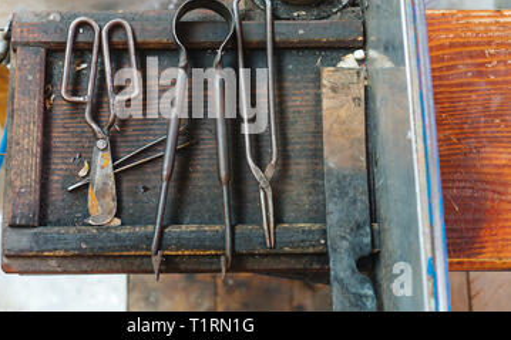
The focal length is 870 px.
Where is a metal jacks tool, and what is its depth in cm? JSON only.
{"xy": [177, 120], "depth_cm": 94.6}
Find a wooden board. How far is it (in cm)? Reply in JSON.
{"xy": [194, 177], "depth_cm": 97.2}
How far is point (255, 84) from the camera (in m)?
0.983
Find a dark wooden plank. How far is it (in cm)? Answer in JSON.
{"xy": [195, 32], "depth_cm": 98.1}
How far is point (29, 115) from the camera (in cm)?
96.9
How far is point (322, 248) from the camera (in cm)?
93.4
